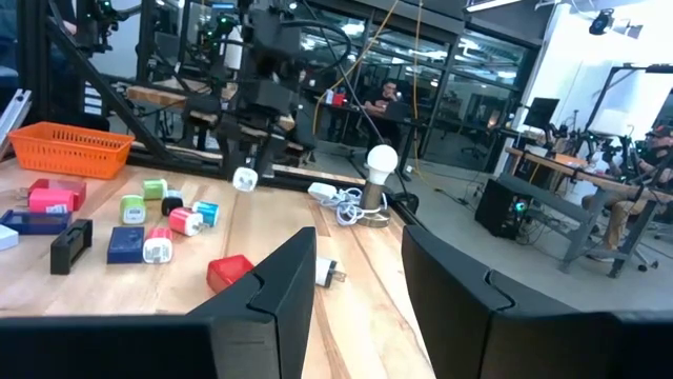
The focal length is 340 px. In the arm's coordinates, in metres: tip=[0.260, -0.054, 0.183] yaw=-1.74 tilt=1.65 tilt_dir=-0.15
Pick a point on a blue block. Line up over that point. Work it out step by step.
Blue block: at (127, 240)
Spot straight below the gripper: below the picture
Offset right in the picture ≈ -0.229 m
Offset up in the picture ≈ 0.273 m
Picture right, in the arm's axes = (cos(yaw), sin(yaw)) = (cos(-1.74), sin(-1.74)) = (-0.168, -0.986)
Picture up, in the arm's axes = (-sin(yaw), cos(yaw)) = (0.986, -0.168)
Move = offset right * picture right + offset up * picture up = -0.229 * (-0.168, -0.986) + 0.273 * (0.986, -0.168) = (0.308, 0.180) m
Goal = tip + move = (0.260, -0.054) + (0.308, 0.180) = (0.568, 0.126) m
Distance to move = sqrt(0.308^2 + 0.180^2) = 0.357 m
Lined up already (within 0.02 m)? 0.357 >= 0.02, so no
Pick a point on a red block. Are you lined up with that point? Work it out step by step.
Red block: at (227, 268)
Spot straight below the gripper: below the picture
Offset right in the picture ≈ -0.101 m
Offset up in the picture ≈ 0.246 m
Picture right, in the arm's axes = (cos(yaw), sin(yaw)) = (cos(-1.74), sin(-1.74)) = (-0.168, -0.986)
Picture up, in the arm's axes = (-sin(yaw), cos(yaw)) = (0.986, -0.168)
Move = offset right * picture right + offset up * picture up = -0.101 * (-0.168, -0.986) + 0.246 * (0.986, -0.168) = (0.260, 0.058) m
Goal = tip + move = (0.260, -0.054) + (0.260, 0.058) = (0.520, 0.004) m
Distance to move = sqrt(0.260^2 + 0.058^2) = 0.266 m
Lined up (within 0.02 m)? 0.266 >= 0.02, so no
